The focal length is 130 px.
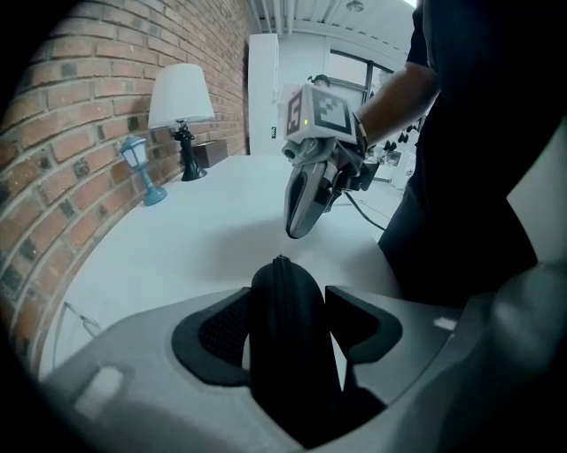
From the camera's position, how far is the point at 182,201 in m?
0.295

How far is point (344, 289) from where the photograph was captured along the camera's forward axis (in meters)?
0.096

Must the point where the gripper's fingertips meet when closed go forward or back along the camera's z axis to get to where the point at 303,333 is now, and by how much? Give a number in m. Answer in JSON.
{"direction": "back", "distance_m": 0.040}

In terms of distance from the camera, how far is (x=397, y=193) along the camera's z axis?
90.06 inches

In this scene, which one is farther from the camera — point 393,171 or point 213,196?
point 393,171

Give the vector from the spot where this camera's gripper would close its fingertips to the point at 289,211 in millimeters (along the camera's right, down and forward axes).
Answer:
(-2, -67, 83)

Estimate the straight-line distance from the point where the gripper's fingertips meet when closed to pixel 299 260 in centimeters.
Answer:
7.9

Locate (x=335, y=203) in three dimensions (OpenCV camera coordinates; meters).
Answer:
(0.122, -0.043, 0.314)

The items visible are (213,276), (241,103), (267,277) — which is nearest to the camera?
(267,277)

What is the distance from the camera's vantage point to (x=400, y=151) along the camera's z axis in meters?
2.321

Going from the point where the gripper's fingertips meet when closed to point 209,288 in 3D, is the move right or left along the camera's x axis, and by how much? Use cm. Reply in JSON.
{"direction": "left", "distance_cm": 10.4}

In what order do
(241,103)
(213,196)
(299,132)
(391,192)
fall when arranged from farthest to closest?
1. (391,192)
2. (241,103)
3. (213,196)
4. (299,132)

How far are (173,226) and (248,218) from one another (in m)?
0.157

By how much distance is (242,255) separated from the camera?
189 mm

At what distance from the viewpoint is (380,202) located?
1.902m

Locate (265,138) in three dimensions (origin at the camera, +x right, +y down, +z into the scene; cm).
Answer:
(-22.2, -91.8, 133.2)

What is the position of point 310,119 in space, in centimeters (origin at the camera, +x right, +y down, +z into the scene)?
(2.5, -10.2, 11.2)

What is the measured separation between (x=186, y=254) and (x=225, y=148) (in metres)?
0.641

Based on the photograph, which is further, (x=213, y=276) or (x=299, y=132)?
(x=213, y=276)

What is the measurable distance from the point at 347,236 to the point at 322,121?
0.615 ft

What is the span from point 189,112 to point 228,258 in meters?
0.389

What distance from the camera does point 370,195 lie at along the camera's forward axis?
206.6 centimetres

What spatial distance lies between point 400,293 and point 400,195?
3086mm

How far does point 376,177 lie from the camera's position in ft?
8.990

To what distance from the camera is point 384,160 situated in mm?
2529

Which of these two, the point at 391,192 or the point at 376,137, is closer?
the point at 376,137

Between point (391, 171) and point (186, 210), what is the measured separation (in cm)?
386.4
